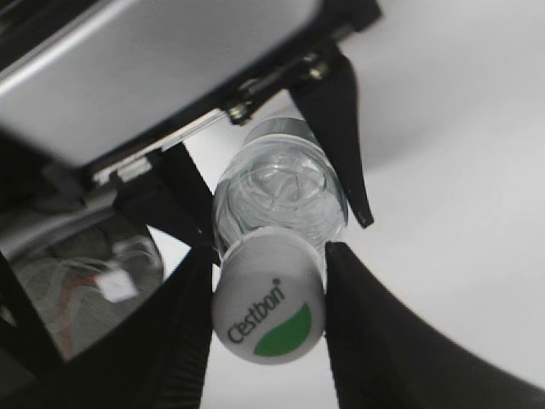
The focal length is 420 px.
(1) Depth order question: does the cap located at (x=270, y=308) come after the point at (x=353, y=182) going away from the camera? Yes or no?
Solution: no
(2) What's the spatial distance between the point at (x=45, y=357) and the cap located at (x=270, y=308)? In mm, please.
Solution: 184mm
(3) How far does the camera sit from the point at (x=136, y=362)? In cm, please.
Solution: 6.7cm
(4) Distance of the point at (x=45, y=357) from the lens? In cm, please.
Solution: 22.7cm
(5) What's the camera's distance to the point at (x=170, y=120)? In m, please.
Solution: 0.136m
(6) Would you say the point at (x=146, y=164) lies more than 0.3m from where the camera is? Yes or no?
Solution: no
